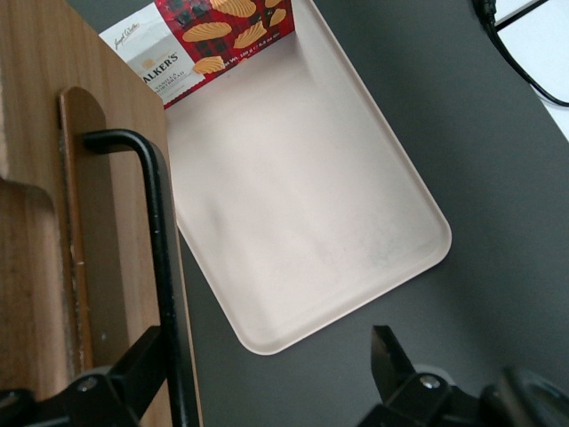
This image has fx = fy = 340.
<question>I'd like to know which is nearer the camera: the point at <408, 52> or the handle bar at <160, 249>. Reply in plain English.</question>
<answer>Comparing the point at <408, 52> with the handle bar at <160, 249>, the nearer to the camera is the handle bar at <160, 249>.</answer>
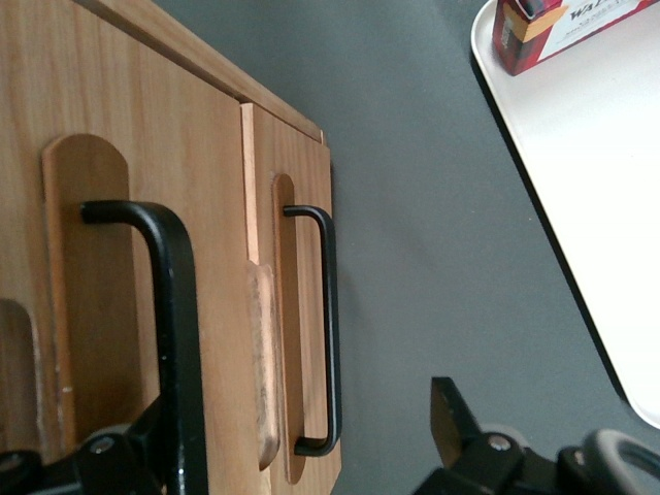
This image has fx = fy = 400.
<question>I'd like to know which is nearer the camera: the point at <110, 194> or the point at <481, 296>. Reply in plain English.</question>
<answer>Comparing the point at <110, 194> with the point at <481, 296>, the nearer to the camera is the point at <110, 194>.</answer>
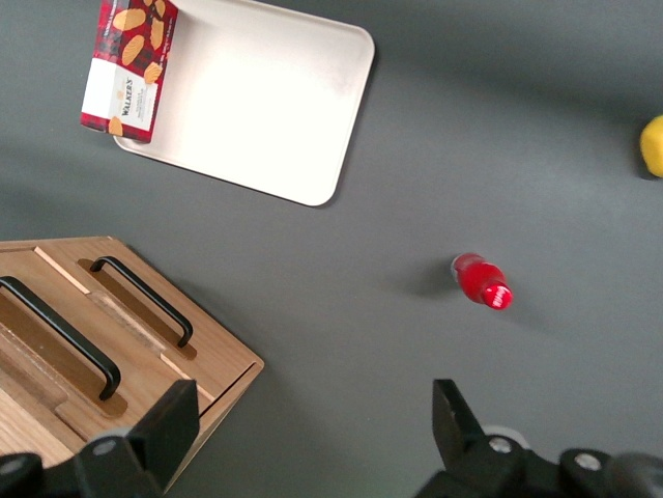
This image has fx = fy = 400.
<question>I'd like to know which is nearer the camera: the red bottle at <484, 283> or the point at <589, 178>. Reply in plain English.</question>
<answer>Comparing the red bottle at <484, 283> with the point at <589, 178>, the nearer to the camera is the red bottle at <484, 283>.</answer>
